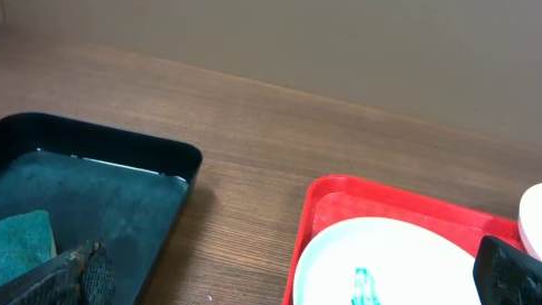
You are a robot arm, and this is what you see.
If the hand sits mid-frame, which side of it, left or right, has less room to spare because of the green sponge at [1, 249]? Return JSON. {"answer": "left"}
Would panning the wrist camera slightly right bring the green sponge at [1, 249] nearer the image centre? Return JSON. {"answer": "no"}
